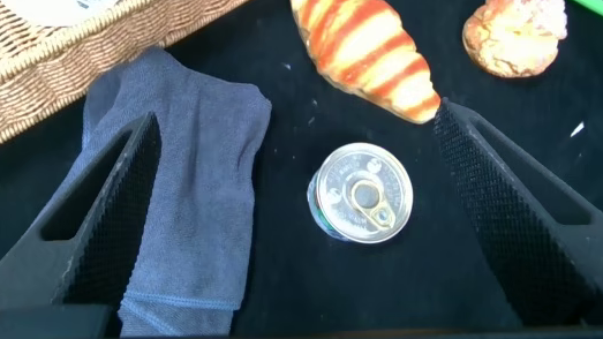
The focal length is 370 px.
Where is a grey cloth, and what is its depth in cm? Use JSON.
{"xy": [183, 295], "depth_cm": 23.1}
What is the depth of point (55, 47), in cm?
21.7
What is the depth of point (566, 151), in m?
0.32
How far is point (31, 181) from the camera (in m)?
0.25
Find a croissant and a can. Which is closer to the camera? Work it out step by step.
Croissant: at (370, 62), depth ≈ 28.2 cm
Can: at (360, 188), depth ≈ 24.8 cm
Depths: 24.8 < 28.2
Closer: can
